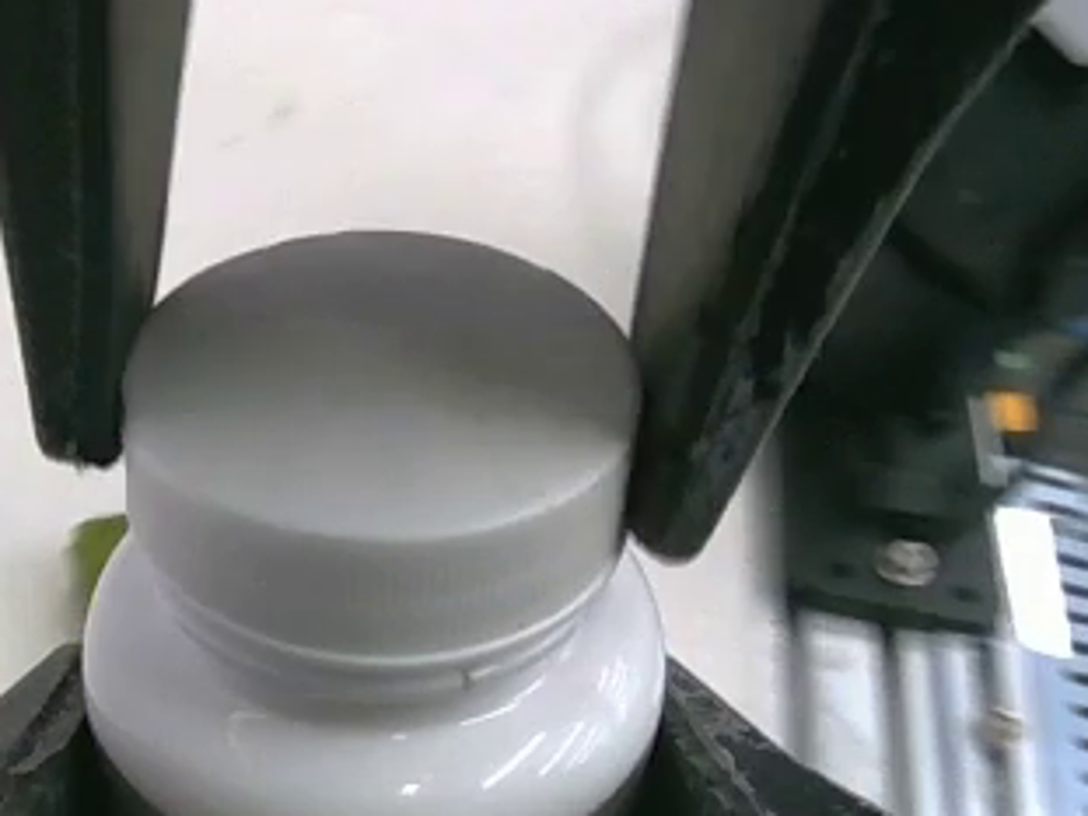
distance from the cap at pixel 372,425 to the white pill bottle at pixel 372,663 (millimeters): 17
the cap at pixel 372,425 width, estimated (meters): 0.04
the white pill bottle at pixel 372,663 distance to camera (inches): 4
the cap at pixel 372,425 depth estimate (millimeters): 97
